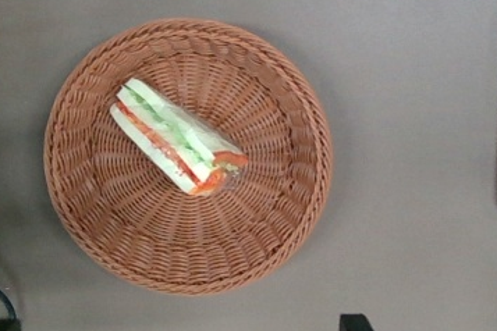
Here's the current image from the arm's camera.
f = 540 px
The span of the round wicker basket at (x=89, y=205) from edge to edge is 30 centimetres.
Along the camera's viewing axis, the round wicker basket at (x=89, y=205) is 59 centimetres out.
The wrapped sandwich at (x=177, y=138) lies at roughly 51 centimetres from the camera.
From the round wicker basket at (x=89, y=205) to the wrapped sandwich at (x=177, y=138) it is 15 centimetres.
